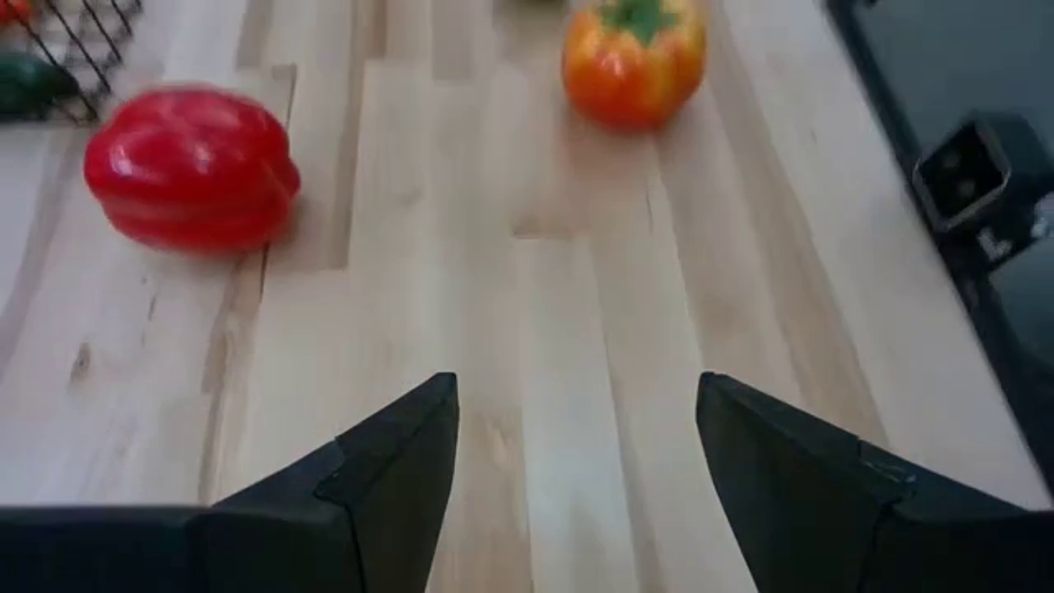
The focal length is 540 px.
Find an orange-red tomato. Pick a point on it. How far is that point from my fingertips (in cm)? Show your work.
Where the fingertips would meet: pixel (581, 394), depth ≈ 11.0 cm
Orange-red tomato: pixel (634, 48), depth ≈ 27.1 cm
Forward = object depth - fingertip depth = 27.1 - 11.0 = 16.1 cm
Right of the fingertips ≈ 4.3 cm
Down from the fingertips ≈ -14.8 cm
Straight-line distance = √(forward² + right² + down²) = √(16.1² + 4.3² + (-14.8)²) = 22.3 cm
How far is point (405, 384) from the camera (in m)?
0.257
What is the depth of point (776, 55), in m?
0.351
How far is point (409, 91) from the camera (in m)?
0.338
